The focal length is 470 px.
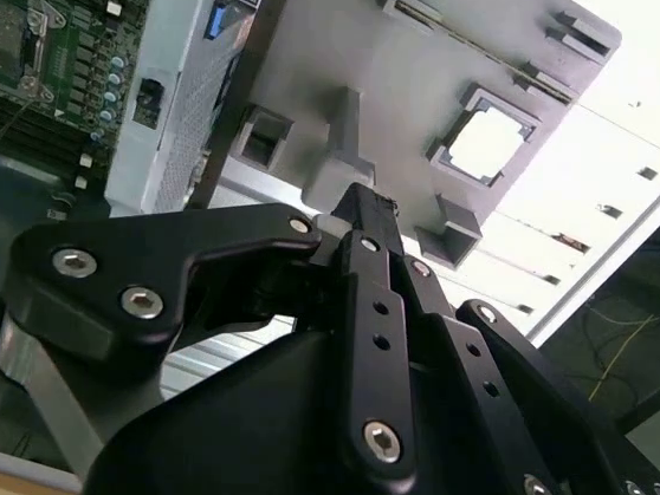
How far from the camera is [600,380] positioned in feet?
5.343

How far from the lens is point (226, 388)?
69 mm

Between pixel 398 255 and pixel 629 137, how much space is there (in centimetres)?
32.3

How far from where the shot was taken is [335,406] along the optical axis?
0.068 metres

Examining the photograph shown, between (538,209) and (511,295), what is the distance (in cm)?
9.4

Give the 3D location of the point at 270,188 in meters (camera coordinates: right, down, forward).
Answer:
(-0.050, -0.050, 0.391)

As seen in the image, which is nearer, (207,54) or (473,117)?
(207,54)

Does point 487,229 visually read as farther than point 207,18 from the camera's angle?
Yes

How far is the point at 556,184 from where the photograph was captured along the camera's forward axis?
37.8 cm

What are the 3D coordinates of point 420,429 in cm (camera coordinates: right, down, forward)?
(1.5, 3.0, 7.8)

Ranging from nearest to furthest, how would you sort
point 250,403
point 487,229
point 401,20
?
1. point 250,403
2. point 401,20
3. point 487,229

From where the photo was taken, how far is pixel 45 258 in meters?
0.070

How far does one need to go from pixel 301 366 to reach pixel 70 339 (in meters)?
0.036

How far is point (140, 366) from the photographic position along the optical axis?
6.9 cm

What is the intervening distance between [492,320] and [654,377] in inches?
75.59

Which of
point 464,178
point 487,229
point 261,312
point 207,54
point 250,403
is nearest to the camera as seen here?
point 250,403

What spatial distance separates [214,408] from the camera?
65 mm

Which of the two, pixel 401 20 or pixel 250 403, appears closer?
pixel 250 403

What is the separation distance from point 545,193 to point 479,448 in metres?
0.355

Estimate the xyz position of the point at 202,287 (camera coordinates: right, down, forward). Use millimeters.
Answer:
(-26, 8, 95)

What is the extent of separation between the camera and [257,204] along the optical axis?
0.366 feet

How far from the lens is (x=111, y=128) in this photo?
1.140 feet

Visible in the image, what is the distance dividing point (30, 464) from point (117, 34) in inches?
38.69
